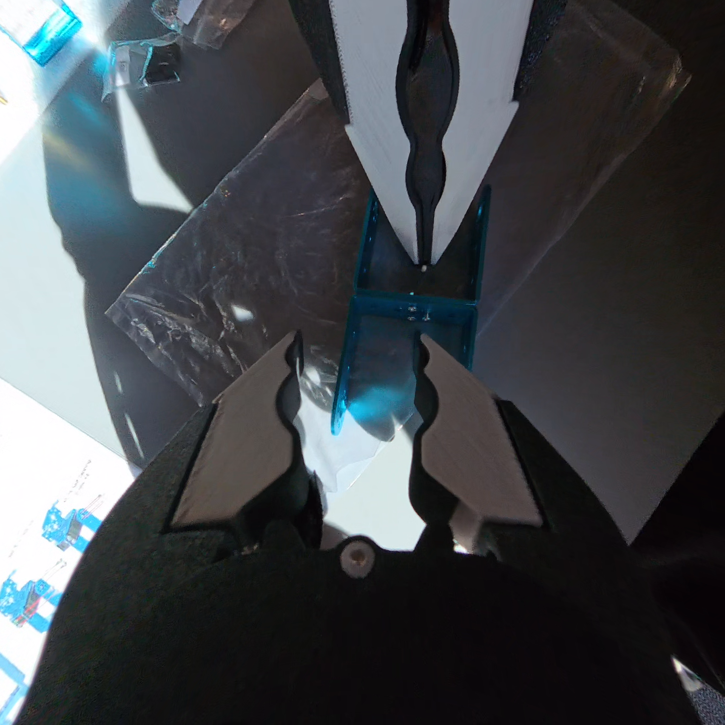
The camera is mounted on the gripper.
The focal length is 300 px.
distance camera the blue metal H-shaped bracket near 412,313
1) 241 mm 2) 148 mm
2) 148 mm
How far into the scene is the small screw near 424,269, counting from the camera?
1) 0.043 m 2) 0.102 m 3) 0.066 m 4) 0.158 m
4) 0.158 m
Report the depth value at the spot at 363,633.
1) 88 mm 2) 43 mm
2) 43 mm
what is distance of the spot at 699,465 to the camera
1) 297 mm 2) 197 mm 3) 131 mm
3) 131 mm
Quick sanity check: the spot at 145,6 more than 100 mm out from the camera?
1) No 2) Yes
2) Yes
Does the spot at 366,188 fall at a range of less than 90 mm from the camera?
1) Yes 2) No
2) No
